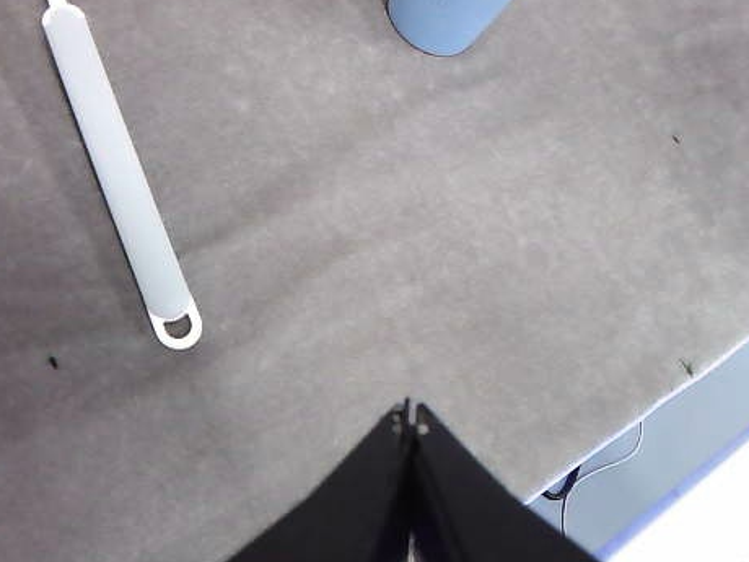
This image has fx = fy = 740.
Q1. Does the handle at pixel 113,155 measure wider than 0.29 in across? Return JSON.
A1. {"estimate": true}

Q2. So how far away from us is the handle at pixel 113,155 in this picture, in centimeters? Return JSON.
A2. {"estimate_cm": 32.2}

